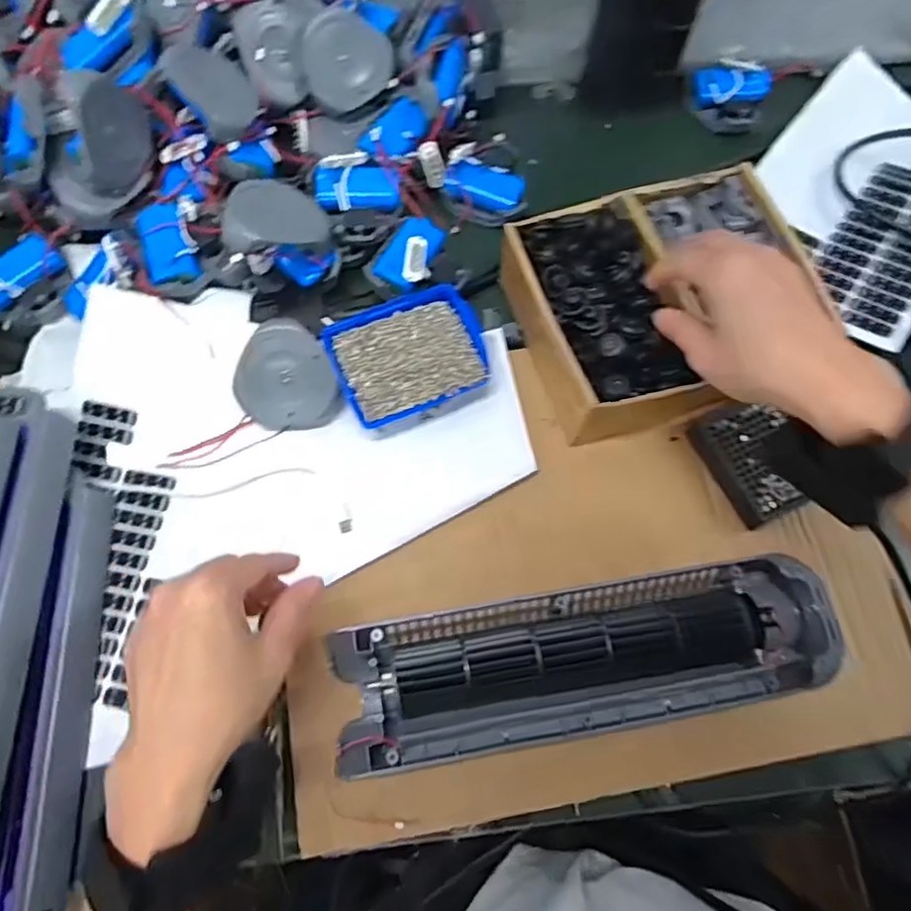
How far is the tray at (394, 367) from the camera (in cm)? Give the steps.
Edges: (340, 386), (483, 330)
Physical size ≈ 11.9 cm
Size in the image = √((483 - 340)² + (386 - 330)²) = 154 px
Focal length ≈ 640 px
Depth = focal length · physical size / size in the image = 640 · 11.9 / 154 = 49.5 cm
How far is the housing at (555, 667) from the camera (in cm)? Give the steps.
Edges: (343, 730), (842, 641)
Physical size ≈ 32.2 cm
Size in the image = √((842 - 343)² + (730 - 641)²) = 507 px
Depth = focal length · physical size / size in the image = 640 · 32.2 / 507 = 40.6 cm
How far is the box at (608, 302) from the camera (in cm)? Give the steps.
Edges: (526, 347), (796, 235)
Physical size ≈ 22.6 cm
Size in the image = √((796 - 526)² + (347 - 235)²) = 292 px
Depth = focal length · physical size / size in the image = 640 · 22.6 / 292 = 49.5 cm
